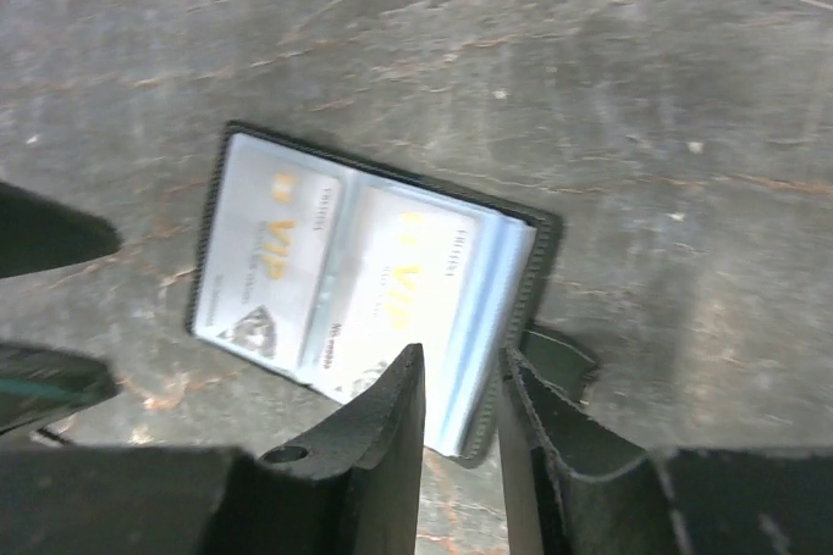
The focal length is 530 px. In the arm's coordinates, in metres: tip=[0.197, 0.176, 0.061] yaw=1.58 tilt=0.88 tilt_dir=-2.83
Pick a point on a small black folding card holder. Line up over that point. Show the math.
Small black folding card holder: at (564, 362)
Spot straight below the gripper: (508, 331)
Offset right in the image ≈ 0.021 m
Offset up in the image ≈ -0.012 m
Image right, in the arm's axes = (cos(yaw), sin(yaw)) = (cos(1.58), sin(1.58)) = (-0.009, 1.000)
Image up, in the arm's axes = (-sin(yaw), cos(yaw)) = (-1.000, -0.009)
Move = offset right · image right + offset up · image up = 0.021 · (-0.009, 1.000) + (-0.012) · (-1.000, -0.009) = (0.012, 0.021) m
Target = tip + move = (0.197, 0.176) + (0.012, 0.021) = (0.209, 0.197) m
Length of the move = √(0.012² + 0.021²) = 0.024 m
Already lined up (within 0.02 m)? 0.024 ≥ 0.02, so no
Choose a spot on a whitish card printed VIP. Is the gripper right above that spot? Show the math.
Whitish card printed VIP: at (276, 198)
Spot straight below the gripper: (508, 331)
Offset right in the image ≈ -0.101 m
Offset up in the image ≈ 0.053 m
Image right, in the arm's axes = (cos(yaw), sin(yaw)) = (cos(1.58), sin(1.58)) = (-0.009, 1.000)
Image up, in the arm's axes = (-sin(yaw), cos(yaw)) = (-1.000, -0.009)
Move = offset right · image right + offset up · image up = -0.101 · (-0.009, 1.000) + 0.053 · (-1.000, -0.009) = (-0.052, -0.101) m
Target = tip + move = (0.197, 0.176) + (-0.052, -0.101) = (0.145, 0.075) m
Length of the move = √((-0.052)² + (-0.101)²) = 0.114 m
Lined up (within 0.02 m)? 0.114 ≥ 0.02, so no
